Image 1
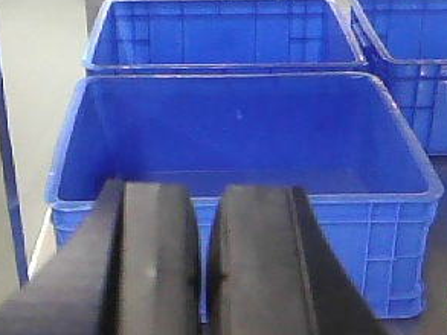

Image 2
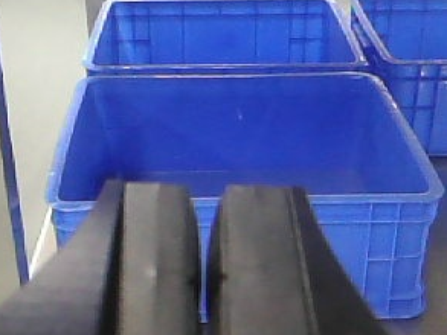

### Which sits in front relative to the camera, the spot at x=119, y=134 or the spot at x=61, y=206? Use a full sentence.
Of the two, the spot at x=119, y=134 and the spot at x=61, y=206, the one nearest the camera is the spot at x=61, y=206.

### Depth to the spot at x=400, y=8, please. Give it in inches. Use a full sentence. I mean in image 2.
From where the picture was taken, the spot at x=400, y=8 is about 51.5 inches away.

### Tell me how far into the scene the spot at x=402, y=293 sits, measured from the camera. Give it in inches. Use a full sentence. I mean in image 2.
Seen from the camera, the spot at x=402, y=293 lies at a depth of 34.8 inches.

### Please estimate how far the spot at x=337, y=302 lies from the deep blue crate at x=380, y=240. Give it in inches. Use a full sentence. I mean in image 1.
The vector from the spot at x=337, y=302 to the deep blue crate at x=380, y=240 has a length of 30.5 inches.

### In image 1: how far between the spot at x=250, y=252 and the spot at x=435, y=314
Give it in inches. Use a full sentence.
Measured point to point, the spot at x=250, y=252 and the spot at x=435, y=314 are 33.8 inches apart.

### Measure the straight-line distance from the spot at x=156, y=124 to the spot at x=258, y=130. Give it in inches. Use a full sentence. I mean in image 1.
The vector from the spot at x=156, y=124 to the spot at x=258, y=130 has a length of 5.8 inches.

